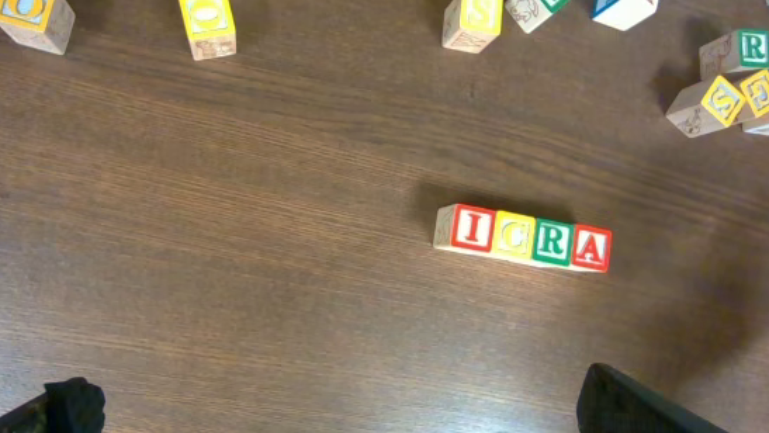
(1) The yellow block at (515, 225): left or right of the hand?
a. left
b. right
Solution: b.
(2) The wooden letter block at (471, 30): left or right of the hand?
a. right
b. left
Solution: a.
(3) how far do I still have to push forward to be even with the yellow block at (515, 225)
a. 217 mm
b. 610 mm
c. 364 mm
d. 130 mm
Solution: a.
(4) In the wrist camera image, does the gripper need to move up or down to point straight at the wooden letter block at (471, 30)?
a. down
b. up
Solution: b.
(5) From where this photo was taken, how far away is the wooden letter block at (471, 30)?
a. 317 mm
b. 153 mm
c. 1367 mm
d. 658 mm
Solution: a.
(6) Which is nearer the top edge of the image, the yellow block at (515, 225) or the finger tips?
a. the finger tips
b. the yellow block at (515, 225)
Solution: b.
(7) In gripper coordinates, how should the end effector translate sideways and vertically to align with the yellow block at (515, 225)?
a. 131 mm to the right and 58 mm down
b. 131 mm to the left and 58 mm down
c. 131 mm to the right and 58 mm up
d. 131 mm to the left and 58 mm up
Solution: a.
